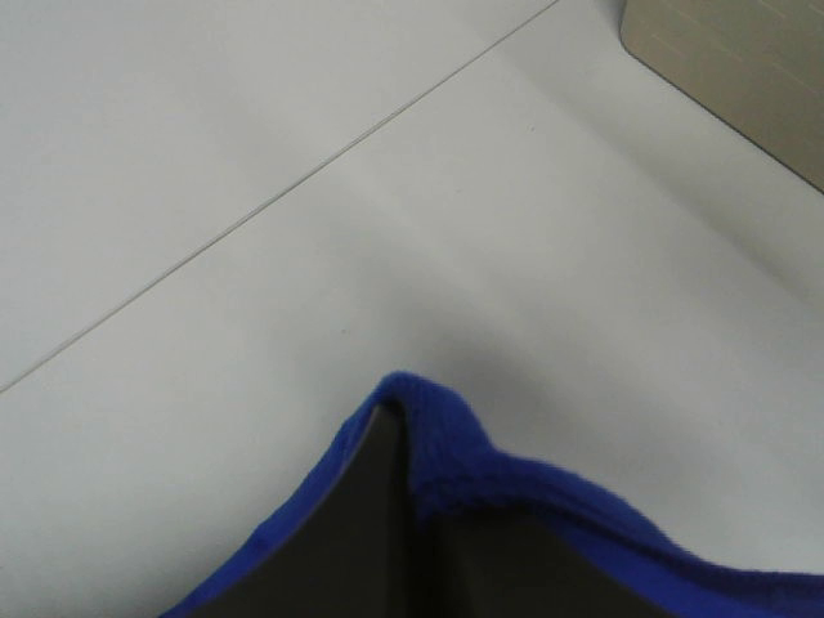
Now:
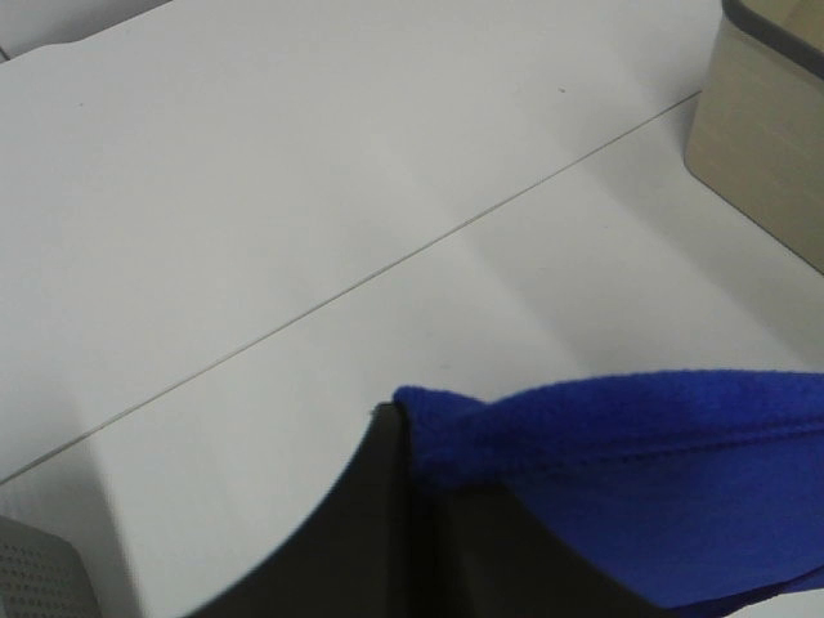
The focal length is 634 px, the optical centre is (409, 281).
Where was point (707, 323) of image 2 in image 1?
[659, 239]
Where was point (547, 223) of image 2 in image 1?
[461, 129]
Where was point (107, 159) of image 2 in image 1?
out of view
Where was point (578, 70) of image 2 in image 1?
out of view
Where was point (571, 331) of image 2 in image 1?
[499, 265]
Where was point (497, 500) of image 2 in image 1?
on the gripper
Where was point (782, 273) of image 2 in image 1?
[740, 168]
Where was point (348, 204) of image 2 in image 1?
[203, 123]
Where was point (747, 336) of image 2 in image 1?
[706, 250]
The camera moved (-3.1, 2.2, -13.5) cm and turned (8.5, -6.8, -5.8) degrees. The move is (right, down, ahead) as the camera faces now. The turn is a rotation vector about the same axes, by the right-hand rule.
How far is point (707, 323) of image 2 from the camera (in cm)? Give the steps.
Same point in image 1: (659, 239)
Lens distortion: small
Corrected for the turn = (659, 239) rotated by (-8.5, 6.8, 5.8) degrees = (750, 365)
Parallax in x = 750 - 707 = 43 px
Pixels from centre = 750 - 409 = 341 px
Depth = (focal length × move right - pixels from centre × move ahead) / parallax = (634 × (-3.1) - 341 × (-13.5)) / 43 = (-1965.4 - (-4603.5)) / 43 = 2638.1 / 43 = 61.4 cm
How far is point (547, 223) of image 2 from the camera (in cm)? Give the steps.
Same point in image 1: (461, 129)
Lens distortion: small
Corrected for the turn = (461, 129) rotated by (-8.5, 6.8, 5.8) degrees = (546, 234)
Parallax in y = 234 - 223 = 11 px
Pixels from centre = 234 - 281 = -47 px
Depth = (focal length × move down - pixels from centre × move ahead) / parallax = (634 × 2.2 - (-47) × (-13.5)) / 11 = (1394.8 - 634.5) / 11 = 760.3 / 11 = 69.1 cm
